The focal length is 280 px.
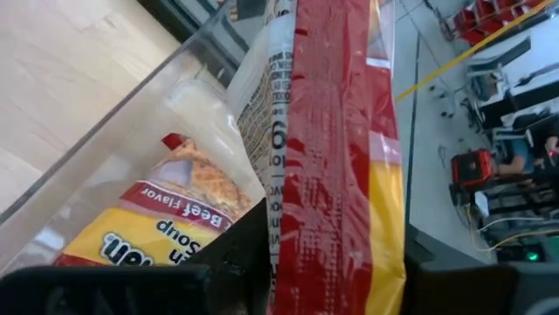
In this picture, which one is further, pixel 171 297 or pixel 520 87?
pixel 520 87

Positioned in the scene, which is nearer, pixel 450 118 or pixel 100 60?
pixel 100 60

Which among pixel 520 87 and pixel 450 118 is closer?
pixel 450 118

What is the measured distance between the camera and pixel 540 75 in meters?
4.24

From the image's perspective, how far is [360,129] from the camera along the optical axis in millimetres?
70

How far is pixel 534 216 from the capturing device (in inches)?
124.16

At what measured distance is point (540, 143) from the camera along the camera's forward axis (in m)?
3.47

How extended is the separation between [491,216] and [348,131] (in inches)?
166.32

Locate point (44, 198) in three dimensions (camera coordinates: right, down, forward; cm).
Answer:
(-14.0, 2.3, 16.5)

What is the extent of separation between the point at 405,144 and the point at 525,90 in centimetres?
321.2

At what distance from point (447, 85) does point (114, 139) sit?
4.98 metres

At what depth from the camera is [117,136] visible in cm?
20.2

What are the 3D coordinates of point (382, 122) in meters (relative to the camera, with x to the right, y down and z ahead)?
(0.025, -0.009, 0.071)

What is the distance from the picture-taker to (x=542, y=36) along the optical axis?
13.354 ft

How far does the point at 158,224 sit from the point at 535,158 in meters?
4.37

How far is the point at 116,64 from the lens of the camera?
0.22m

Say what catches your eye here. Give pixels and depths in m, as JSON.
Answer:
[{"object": "red-and-yellow noodle packet", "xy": [336, 131], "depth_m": 0.069}, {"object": "Beef Flavor packet", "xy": [170, 218], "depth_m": 0.166}]

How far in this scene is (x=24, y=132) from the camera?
16.8cm
